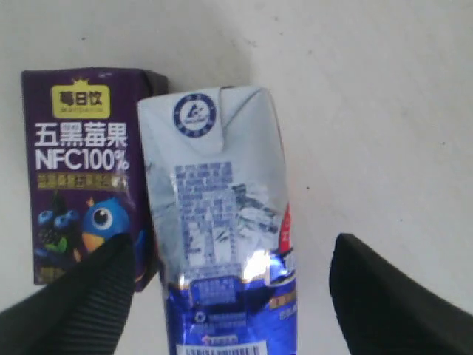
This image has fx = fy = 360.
### Would the hand remain short of the dark purple carton at <77, 170> following a 7 cm forward move along its axis?
(a) Yes
(b) No
b

### If the end effector should aim straight at the white-and-blue carton at <218, 222>, what in-plane move is needed? Roughly is fine.
Left by 0 cm, then up by 1 cm

### how far left-right is the dark purple carton at <77, 170> relative to the hand
(a) right by 6 cm
(b) left by 6 cm
b

